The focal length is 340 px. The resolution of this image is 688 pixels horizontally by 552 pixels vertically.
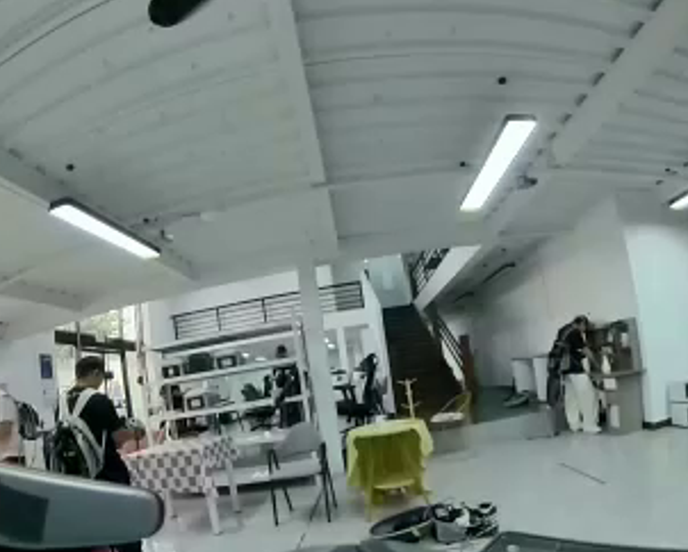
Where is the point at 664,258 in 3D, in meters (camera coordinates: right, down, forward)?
(3.723, -0.442, 3.238)

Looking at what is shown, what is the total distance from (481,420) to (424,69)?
3733 mm

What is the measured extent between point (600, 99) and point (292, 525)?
158.83 inches

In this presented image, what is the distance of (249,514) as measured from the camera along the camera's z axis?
260.0cm

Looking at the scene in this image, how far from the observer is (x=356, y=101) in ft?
7.63

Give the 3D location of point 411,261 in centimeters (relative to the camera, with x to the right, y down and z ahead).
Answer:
(135.2, -32.3, 700.8)

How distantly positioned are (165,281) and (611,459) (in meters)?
5.55

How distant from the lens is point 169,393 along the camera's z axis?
3843 mm

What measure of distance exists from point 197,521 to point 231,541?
0.73m

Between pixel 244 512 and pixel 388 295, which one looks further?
pixel 388 295

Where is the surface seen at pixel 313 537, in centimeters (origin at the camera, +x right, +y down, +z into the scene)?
(-24.6, 186.6, 201.2)

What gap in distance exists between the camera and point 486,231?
4380 mm

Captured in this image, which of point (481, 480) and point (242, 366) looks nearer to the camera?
point (481, 480)

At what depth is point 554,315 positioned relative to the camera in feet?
14.88

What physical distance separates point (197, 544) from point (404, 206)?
3.82m

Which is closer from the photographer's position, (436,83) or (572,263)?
(436,83)

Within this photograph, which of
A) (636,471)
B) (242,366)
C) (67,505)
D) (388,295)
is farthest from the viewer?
(388,295)

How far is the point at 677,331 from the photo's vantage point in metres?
2.96

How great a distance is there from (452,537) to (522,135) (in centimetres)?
256.8

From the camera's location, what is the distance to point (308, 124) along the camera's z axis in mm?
2212

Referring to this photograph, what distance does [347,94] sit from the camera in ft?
7.39

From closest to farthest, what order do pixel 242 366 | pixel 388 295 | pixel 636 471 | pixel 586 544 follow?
pixel 586 544 < pixel 636 471 < pixel 242 366 < pixel 388 295

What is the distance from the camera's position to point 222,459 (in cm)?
272.5
